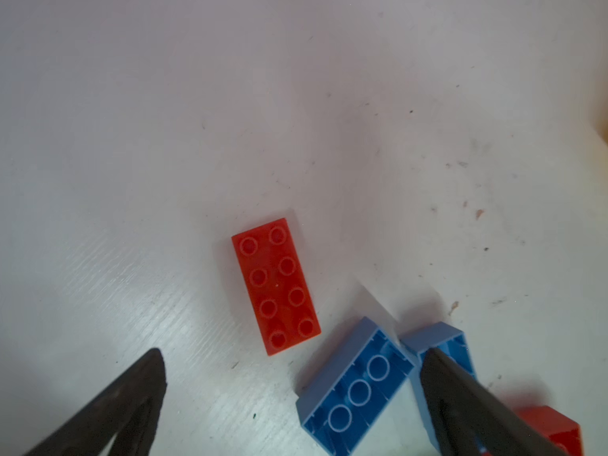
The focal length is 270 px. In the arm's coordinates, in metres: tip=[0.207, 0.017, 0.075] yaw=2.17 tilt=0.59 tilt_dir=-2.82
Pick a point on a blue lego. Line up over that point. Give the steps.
Blue lego: at (347, 395)
Where the gripper would land: (273, 323)
Error right in the picture ≈ 0.041 m
Error up in the picture ≈ -0.038 m
Picture right, in the arm's axes = (cos(yaw), sin(yaw)) = (cos(2.17), sin(2.17)) = (-0.564, 0.826)
Picture up, in the arm's axes = (-sin(yaw), cos(yaw)) = (-0.826, -0.564)
Move = error right × picture right + error up × picture up = 0.041 × (-0.564, 0.826) + (-0.038) × (-0.826, -0.564) = (0.008, 0.055) m
New position = tip + move = (0.207, 0.017) + (0.008, 0.055) = (0.215, 0.072) m
Distance to move = √(0.008² + 0.055²) = 0.056 m
Lined up before moving (within 0.02 m)? 0.056 ≥ 0.02, so no
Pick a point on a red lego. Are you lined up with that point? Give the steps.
Red lego: at (268, 260)
Where the gripper would land: (273, 323)
Error right in the picture ≈ -0.002 m
Error up in the picture ≈ 0.032 m
Picture right, in the arm's axes = (cos(yaw), sin(yaw)) = (cos(2.17), sin(2.17)) = (-0.564, 0.826)
Picture up, in the arm's axes = (-sin(yaw), cos(yaw)) = (-0.826, -0.564)
Move = error right × picture right + error up × picture up = -0.002 × (-0.564, 0.826) + 0.032 × (-0.826, -0.564) = (-0.025, -0.020) m
New position = tip + move = (0.207, 0.017) + (-0.025, -0.020) = (0.182, -0.003) m
Distance to move = √((-0.025)² + (-0.020)²) = 0.032 m
Lined up (within 0.02 m)? 0.032 ≥ 0.02, so no
